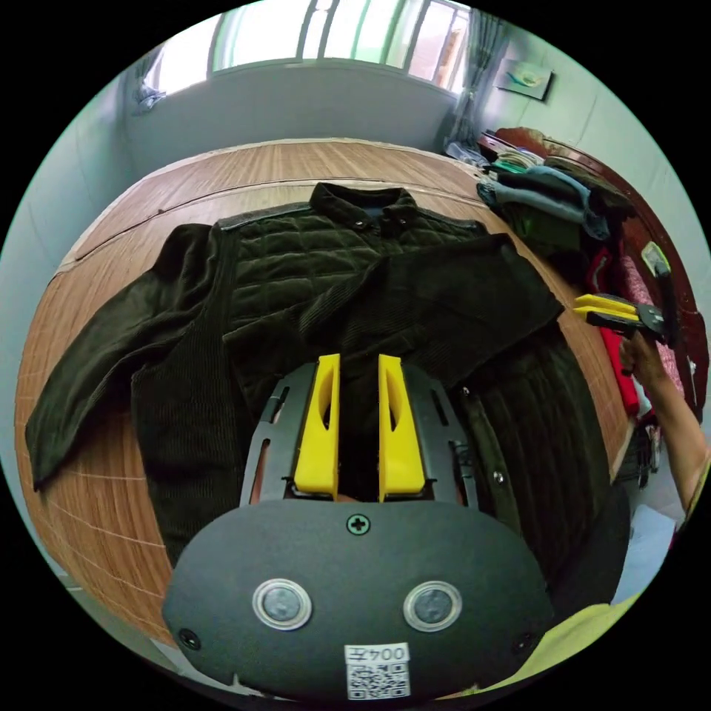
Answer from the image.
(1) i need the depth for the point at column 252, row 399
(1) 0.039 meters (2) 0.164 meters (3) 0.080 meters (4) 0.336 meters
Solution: 2
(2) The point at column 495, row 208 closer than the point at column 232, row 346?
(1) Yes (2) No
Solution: 2
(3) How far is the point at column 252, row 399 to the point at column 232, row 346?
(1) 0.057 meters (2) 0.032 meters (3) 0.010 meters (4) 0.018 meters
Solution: 1
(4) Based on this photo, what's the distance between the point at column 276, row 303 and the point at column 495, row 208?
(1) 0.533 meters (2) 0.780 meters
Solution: 2
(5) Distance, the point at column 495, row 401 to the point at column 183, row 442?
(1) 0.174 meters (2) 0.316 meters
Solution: 2
